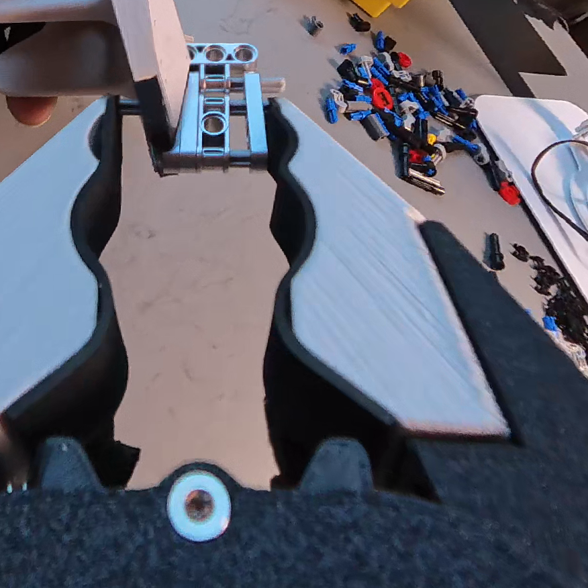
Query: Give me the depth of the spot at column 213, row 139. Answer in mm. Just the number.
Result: 125
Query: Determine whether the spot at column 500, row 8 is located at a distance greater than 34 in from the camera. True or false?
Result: False.
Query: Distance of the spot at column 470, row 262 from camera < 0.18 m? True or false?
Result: True.
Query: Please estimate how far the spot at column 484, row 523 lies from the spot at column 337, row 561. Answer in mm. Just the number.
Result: 17
